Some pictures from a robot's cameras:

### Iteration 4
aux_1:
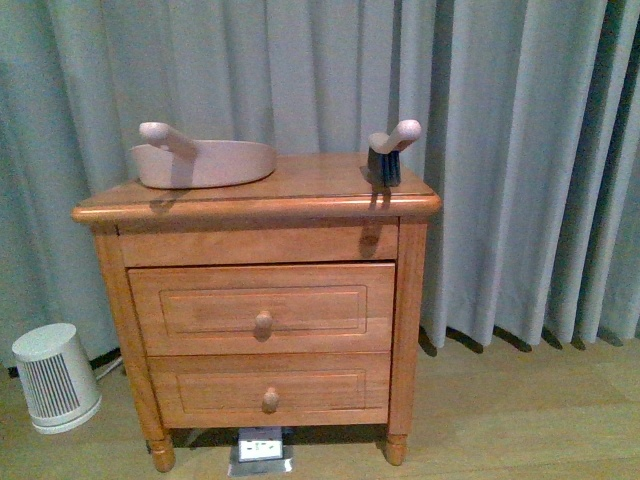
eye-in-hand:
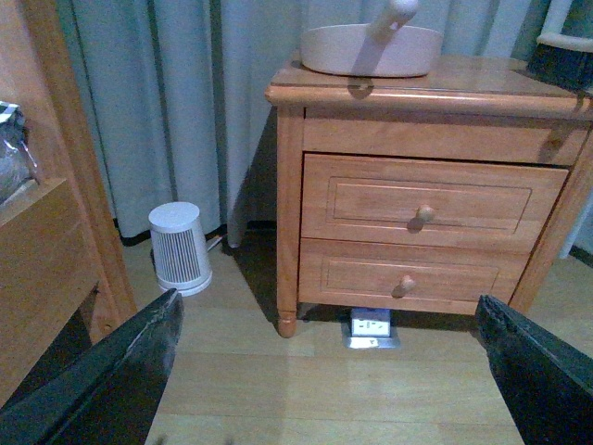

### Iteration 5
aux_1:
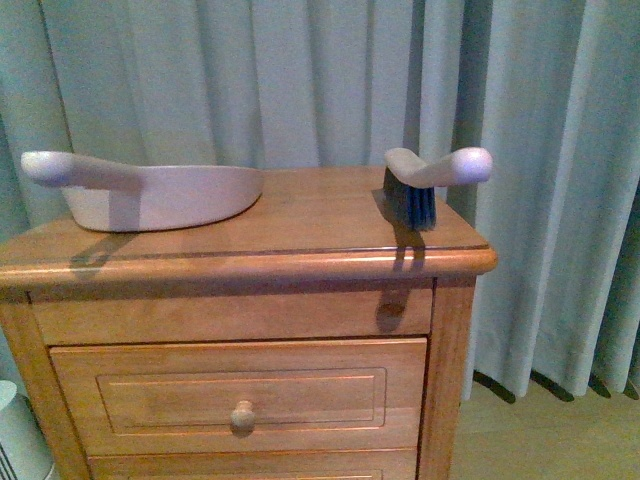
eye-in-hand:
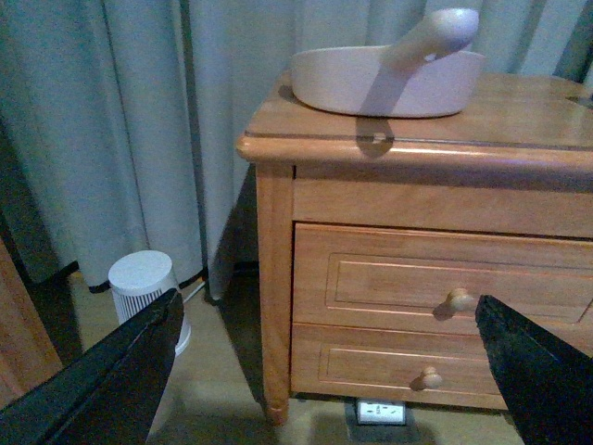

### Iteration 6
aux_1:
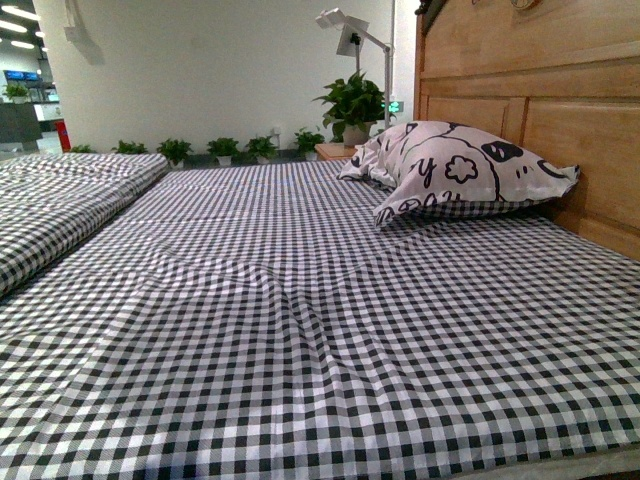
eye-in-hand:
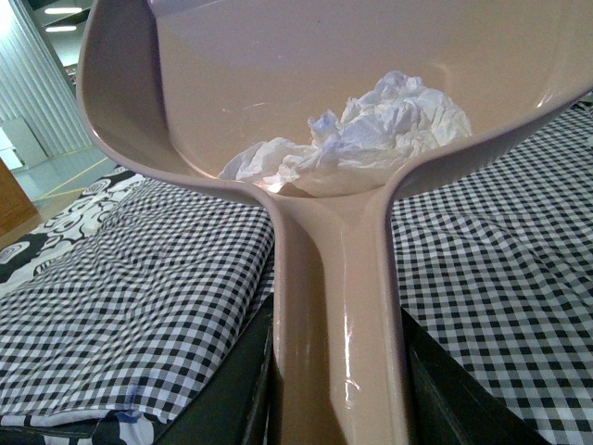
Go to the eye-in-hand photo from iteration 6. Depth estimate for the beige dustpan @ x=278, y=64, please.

20.8 cm

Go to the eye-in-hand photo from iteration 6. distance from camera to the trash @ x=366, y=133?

14.1 cm

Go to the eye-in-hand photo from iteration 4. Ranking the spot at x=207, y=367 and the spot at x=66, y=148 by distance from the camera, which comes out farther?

the spot at x=207, y=367

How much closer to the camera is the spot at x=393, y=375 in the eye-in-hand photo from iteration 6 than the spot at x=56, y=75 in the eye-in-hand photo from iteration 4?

34.1 cm

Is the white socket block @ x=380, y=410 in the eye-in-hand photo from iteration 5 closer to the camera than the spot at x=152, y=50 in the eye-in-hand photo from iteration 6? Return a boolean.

false

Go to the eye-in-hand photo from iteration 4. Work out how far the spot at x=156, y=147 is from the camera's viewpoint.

89.2 cm

